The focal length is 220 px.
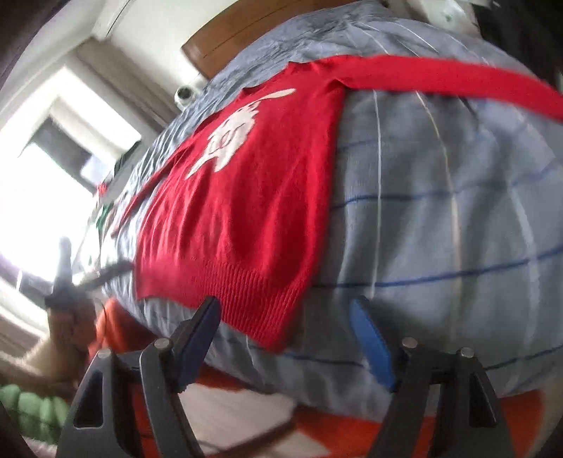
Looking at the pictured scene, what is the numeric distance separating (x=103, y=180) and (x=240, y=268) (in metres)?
2.991

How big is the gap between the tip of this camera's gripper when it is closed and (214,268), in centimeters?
6.5

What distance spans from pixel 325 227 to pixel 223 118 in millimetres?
348

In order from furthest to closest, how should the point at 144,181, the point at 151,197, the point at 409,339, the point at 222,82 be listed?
the point at 222,82 > the point at 144,181 > the point at 151,197 > the point at 409,339

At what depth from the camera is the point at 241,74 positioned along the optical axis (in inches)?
30.85

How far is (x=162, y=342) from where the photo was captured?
6.9cm

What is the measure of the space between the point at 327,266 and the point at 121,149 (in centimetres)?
317.4

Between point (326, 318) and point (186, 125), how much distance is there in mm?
738

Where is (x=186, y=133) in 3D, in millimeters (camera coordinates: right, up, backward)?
(-267, 290, -494)

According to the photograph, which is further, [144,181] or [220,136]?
[144,181]

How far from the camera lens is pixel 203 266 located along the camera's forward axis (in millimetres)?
169

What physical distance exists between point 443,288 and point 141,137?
9.053 ft

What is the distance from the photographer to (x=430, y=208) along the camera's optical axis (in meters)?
0.095

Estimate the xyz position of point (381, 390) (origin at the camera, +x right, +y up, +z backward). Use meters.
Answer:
(0.051, -0.079, -0.085)

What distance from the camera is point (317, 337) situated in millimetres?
114

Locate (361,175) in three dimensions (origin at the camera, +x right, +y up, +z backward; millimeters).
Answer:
(48, 40, -124)

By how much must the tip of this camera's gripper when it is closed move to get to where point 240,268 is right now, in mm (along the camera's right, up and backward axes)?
(-31, 17, -18)

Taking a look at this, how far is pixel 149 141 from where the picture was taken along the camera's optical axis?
1.967 metres

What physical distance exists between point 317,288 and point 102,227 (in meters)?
0.933

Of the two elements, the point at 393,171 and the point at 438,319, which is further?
the point at 393,171

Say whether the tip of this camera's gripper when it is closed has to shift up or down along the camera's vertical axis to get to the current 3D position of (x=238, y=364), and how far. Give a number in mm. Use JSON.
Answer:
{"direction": "down", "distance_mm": 58}

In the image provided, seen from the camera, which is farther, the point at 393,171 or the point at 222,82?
the point at 222,82

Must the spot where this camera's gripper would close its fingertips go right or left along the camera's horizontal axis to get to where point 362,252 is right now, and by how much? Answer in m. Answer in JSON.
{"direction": "right", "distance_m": 0.042}

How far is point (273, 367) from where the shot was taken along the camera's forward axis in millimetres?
122

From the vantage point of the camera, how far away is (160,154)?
619 mm

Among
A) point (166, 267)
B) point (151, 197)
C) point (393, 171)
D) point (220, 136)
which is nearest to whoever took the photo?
point (393, 171)

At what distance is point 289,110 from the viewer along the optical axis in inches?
8.40
